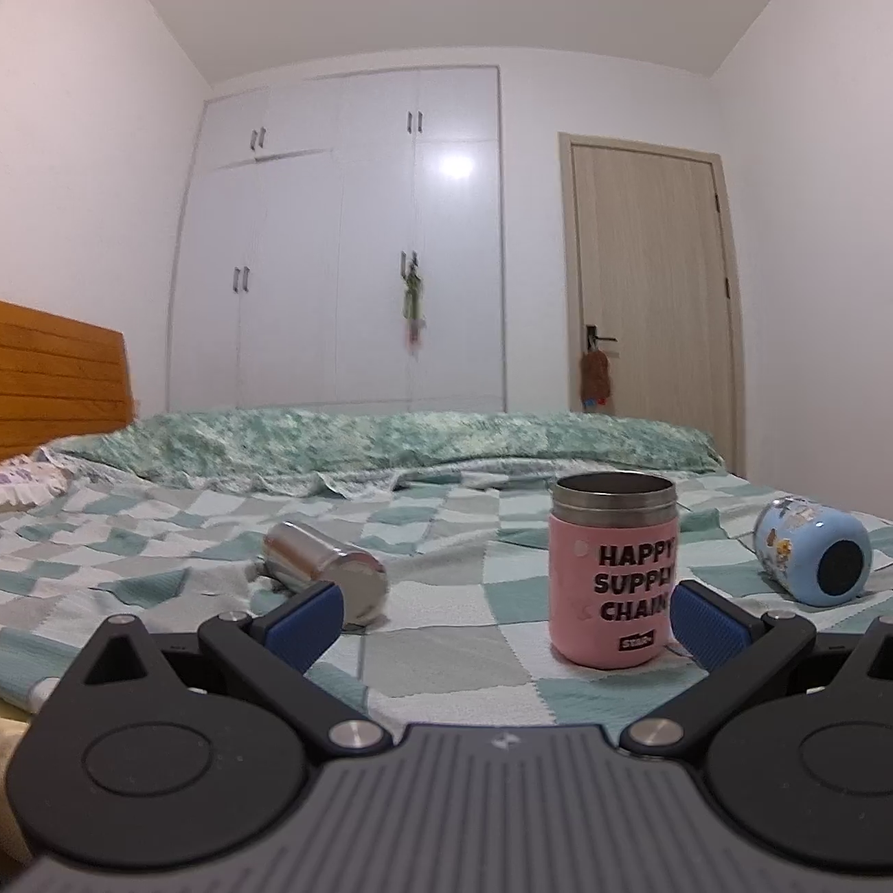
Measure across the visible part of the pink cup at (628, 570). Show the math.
Physical size ≈ 7.7 cm
Endpoints: (548, 570), (676, 570)
Apparent size = 676 − 548 = 128 px
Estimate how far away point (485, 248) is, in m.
2.28
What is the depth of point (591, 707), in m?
0.24
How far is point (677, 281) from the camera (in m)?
2.36
